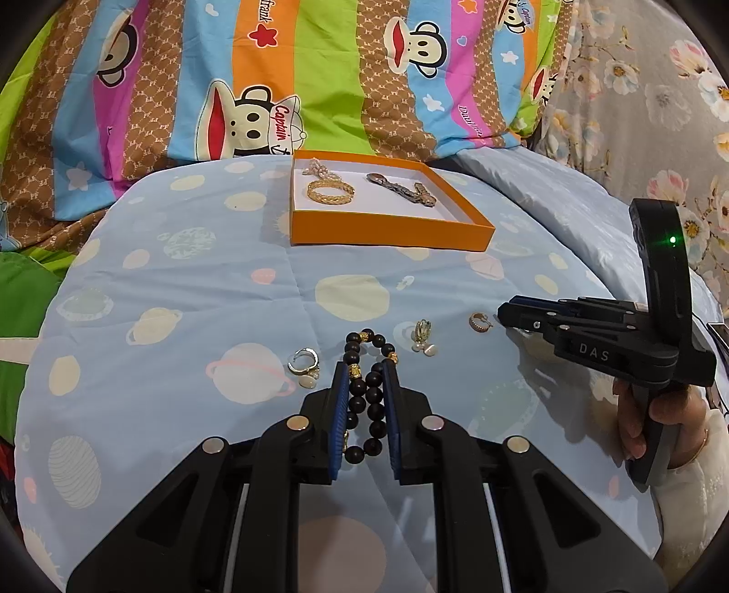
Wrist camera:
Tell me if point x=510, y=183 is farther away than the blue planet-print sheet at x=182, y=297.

yes

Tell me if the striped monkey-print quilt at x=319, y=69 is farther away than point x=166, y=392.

yes

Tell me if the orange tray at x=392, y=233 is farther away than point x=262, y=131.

no

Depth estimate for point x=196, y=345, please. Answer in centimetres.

About 15.0 cm from the camera.

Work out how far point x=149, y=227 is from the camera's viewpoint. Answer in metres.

That's 0.224 m.

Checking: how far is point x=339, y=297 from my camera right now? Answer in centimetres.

It's about 20.2 cm away.

